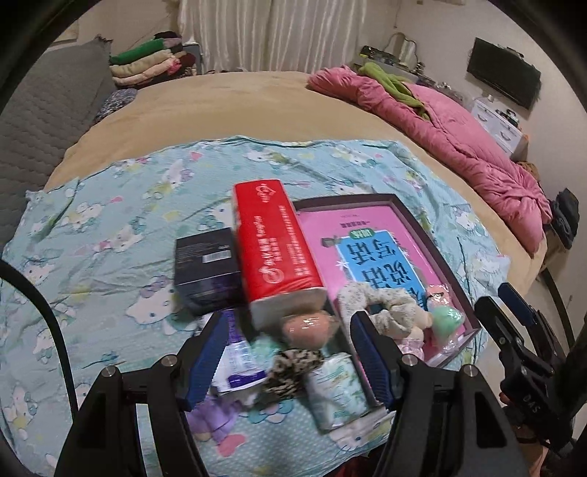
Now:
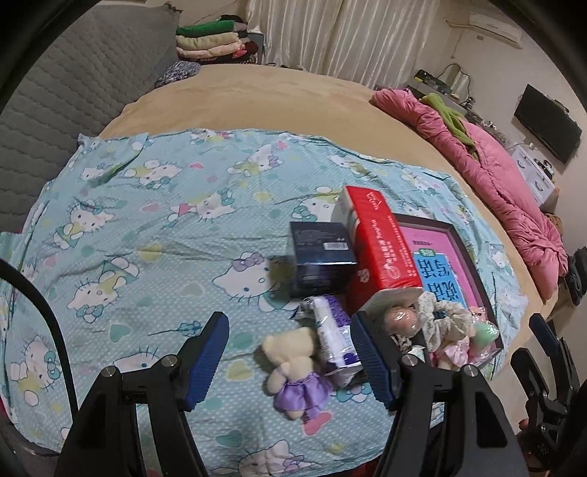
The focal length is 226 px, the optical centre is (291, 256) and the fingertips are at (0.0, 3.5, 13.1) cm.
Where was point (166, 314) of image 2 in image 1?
[92, 348]
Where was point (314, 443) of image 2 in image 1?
[234, 464]
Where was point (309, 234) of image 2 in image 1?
[192, 249]
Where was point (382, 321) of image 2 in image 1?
[282, 334]
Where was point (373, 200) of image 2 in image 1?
[263, 193]
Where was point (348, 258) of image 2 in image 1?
[229, 267]
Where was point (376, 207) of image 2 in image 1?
[266, 200]
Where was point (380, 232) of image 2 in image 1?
[264, 228]
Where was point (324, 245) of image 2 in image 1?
[203, 258]
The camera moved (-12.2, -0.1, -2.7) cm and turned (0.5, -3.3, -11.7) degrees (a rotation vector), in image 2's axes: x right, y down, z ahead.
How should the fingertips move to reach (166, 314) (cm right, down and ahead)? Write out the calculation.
Same point in image 1: (92, 348)
Lens distortion: too large to triangulate
Depth by eye ≈ 23.2 cm
Right of the camera ≈ -14.9 cm
Down from the camera ≈ 6.9 cm
From the fingertips = (right, down, depth) - fingertips = (-14.9, 6.9, 23.2) - (0.0, 3.5, 13.1) = (-14.9, 3.4, 10.1) cm
Between the fingers? no
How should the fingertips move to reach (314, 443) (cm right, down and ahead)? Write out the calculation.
Same point in image 1: (234, 464)
Lens distortion: too large to triangulate
Depth by eye ≈ 18.7 cm
Right of the camera ≈ 2.6 cm
Down from the camera ≈ 20.8 cm
From the fingertips = (right, down, depth) - fingertips = (2.6, 20.8, 18.7) - (0.0, 3.5, 13.1) = (2.6, 17.3, 5.6) cm
Between the fingers? no
